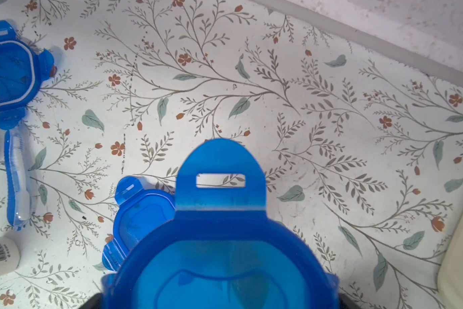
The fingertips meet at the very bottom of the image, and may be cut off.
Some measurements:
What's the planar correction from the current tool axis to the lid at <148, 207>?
Left 8.7 centimetres, down 5.8 centimetres

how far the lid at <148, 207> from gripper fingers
About 19.1 centimetres

